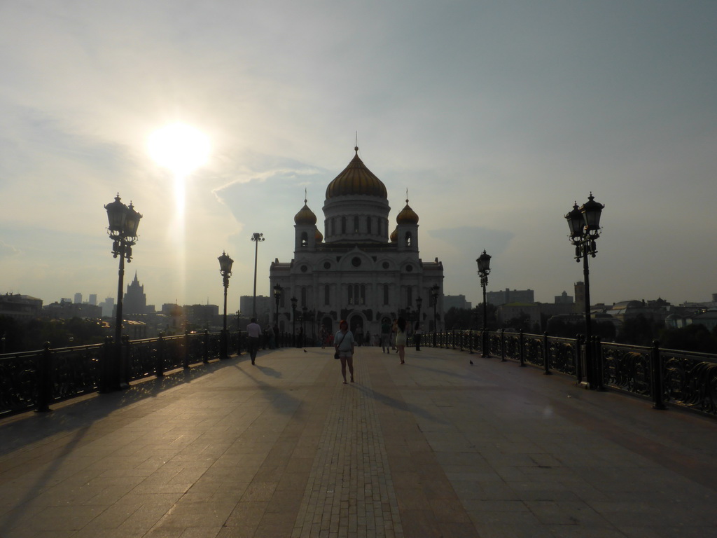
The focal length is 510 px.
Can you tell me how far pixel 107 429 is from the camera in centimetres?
751

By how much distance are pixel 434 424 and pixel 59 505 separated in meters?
4.80

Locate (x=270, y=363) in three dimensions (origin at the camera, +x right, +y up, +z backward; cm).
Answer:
(-302, -327, -1758)

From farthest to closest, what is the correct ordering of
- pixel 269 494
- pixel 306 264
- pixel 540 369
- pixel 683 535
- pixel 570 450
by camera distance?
pixel 306 264 > pixel 540 369 > pixel 570 450 > pixel 269 494 > pixel 683 535

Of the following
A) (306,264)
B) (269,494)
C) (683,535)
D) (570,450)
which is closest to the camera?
(683,535)

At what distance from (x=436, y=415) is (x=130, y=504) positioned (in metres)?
4.87

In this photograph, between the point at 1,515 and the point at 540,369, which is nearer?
the point at 1,515

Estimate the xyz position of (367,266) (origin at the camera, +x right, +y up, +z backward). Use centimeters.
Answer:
(113, 29, -6084)

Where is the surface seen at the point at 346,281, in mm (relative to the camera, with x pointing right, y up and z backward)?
(-1463, -1463, -60969)

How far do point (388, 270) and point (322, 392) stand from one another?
50812 millimetres

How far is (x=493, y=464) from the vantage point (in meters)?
5.57

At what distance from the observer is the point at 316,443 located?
21.3ft

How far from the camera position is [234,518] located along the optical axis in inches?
166

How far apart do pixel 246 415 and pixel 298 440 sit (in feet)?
6.57

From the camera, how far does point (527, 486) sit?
4.90m

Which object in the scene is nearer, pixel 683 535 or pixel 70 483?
pixel 683 535

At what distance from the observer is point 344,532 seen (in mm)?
3891

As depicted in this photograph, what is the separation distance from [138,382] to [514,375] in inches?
371

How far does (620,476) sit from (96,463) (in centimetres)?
568

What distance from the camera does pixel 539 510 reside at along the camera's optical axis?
4.34 meters

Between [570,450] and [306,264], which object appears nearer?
[570,450]

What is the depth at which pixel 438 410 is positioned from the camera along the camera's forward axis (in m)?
8.55

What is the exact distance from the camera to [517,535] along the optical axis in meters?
3.86
